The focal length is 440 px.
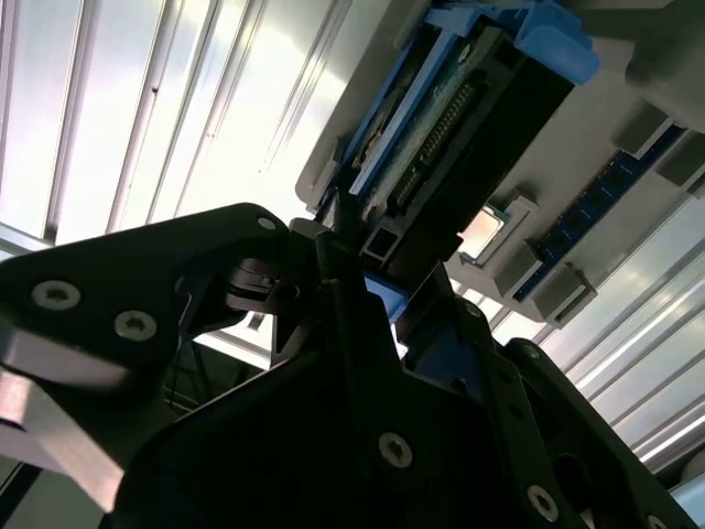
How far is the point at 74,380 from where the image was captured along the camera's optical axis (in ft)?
0.207

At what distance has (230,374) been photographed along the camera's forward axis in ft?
4.647

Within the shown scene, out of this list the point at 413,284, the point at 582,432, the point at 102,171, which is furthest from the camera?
the point at 102,171

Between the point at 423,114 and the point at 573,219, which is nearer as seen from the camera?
the point at 423,114

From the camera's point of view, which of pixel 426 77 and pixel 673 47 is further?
pixel 426 77

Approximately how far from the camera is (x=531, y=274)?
275 millimetres

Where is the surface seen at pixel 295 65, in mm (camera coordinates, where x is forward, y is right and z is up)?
(246, -31, 111)

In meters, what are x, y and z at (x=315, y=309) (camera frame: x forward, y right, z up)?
(0.098, -0.008, -0.010)

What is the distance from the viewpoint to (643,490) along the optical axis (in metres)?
0.083

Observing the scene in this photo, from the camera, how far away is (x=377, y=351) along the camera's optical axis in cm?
8.2

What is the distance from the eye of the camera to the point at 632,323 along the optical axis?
0.329 meters

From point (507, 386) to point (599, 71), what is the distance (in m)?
0.219

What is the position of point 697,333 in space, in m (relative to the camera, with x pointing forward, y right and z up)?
(0.331, 0.266, -0.054)

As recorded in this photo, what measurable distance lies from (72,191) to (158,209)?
0.058 meters

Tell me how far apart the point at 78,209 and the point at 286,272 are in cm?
26.0

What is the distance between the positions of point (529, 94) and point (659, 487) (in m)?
0.085

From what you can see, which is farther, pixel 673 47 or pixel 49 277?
pixel 673 47

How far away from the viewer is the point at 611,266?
0.996ft

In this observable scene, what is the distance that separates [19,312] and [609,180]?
0.280 metres

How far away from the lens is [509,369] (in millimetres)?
96

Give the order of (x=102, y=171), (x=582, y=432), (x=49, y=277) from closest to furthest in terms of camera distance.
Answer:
(x=49, y=277), (x=582, y=432), (x=102, y=171)

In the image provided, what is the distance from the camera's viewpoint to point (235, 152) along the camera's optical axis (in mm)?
275
